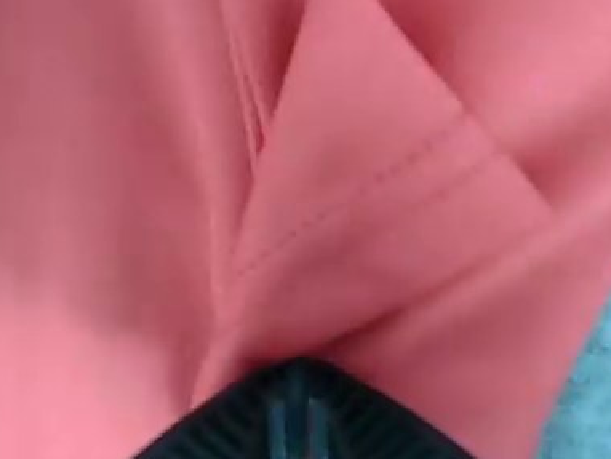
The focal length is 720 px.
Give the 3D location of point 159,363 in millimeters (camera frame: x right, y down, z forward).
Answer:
(-28, 26, 141)

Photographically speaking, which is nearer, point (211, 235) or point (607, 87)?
point (607, 87)

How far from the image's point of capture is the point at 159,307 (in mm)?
138

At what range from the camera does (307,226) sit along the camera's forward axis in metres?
0.122

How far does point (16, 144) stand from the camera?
0.431ft

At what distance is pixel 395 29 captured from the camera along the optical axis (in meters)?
0.112

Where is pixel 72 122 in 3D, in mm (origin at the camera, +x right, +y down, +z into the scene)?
(-40, -19, 129)

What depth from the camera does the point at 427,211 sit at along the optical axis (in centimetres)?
11.9

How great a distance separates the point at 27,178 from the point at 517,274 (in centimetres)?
8.8

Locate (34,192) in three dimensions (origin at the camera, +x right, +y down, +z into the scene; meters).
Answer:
(-0.049, -0.007, 0.134)

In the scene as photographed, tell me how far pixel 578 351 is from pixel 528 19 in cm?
6.0

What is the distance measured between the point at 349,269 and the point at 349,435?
29 millimetres

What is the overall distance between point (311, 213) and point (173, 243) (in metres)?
0.029

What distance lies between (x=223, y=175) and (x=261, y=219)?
0.036ft

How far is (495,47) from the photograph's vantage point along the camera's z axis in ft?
0.366

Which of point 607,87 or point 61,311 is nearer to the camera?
point 607,87

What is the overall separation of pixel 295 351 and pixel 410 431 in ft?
0.099

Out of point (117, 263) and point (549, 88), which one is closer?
point (549, 88)

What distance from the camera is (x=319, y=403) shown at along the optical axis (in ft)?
0.391

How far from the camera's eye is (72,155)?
5.18 inches

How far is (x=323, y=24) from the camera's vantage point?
0.373ft
